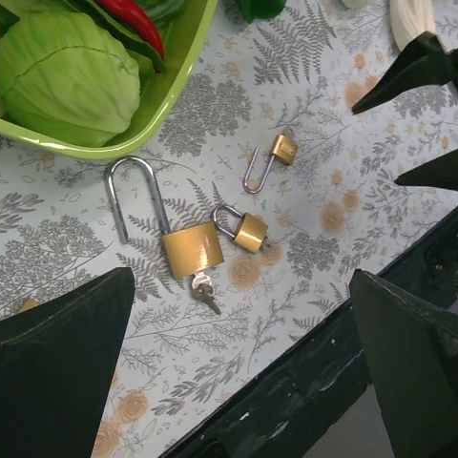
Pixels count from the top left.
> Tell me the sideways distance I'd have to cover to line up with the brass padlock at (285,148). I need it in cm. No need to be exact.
Right: 5 cm.
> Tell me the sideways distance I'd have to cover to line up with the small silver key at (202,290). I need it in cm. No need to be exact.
Left: 4 cm.
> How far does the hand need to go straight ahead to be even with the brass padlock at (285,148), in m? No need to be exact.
0.27 m.
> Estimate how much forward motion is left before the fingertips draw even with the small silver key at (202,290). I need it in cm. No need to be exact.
12 cm.
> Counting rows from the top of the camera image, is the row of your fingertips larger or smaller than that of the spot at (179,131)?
Larger.
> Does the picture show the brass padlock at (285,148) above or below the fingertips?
Above.
